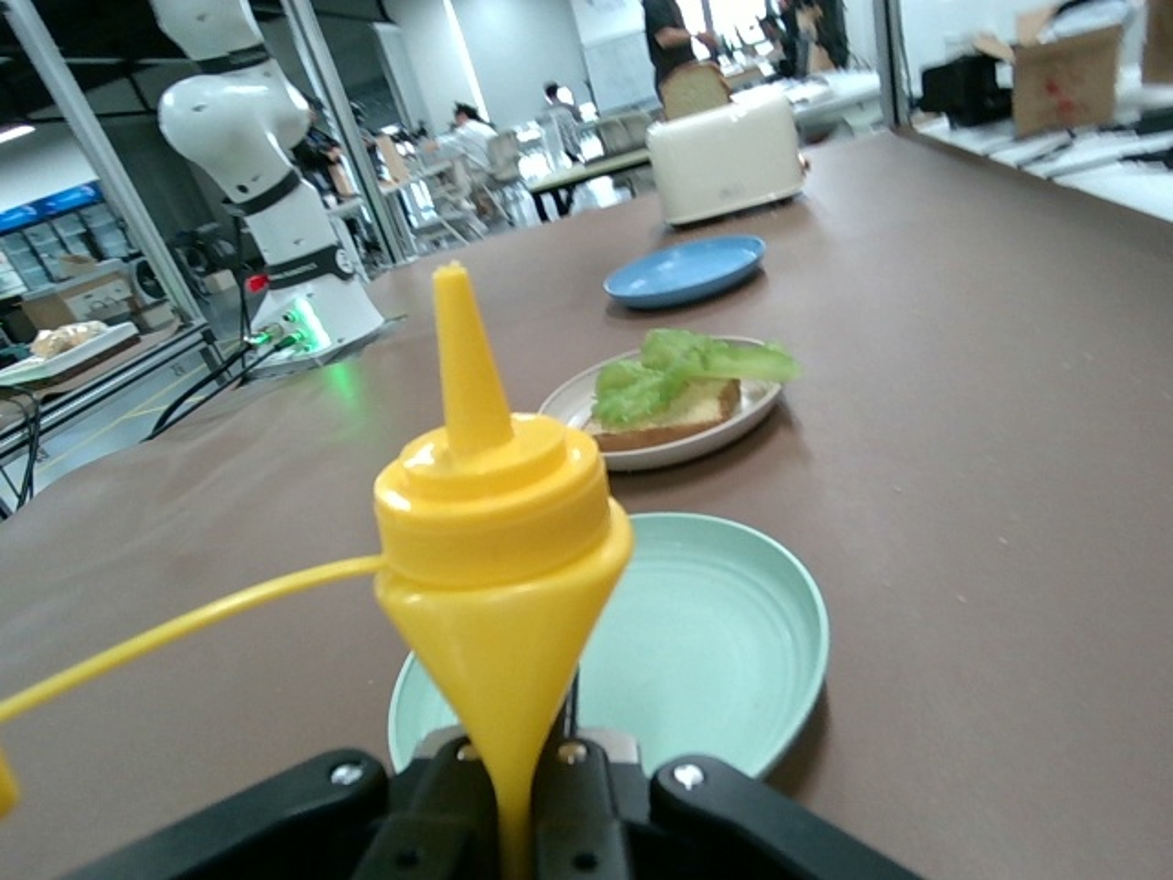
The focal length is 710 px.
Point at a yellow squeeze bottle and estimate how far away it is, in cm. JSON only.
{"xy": [503, 527], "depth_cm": 10.0}
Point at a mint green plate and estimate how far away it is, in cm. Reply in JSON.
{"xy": [706, 651], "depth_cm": 32.3}
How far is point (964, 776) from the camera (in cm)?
24.4
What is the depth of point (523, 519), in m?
0.101
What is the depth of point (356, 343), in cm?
110.1
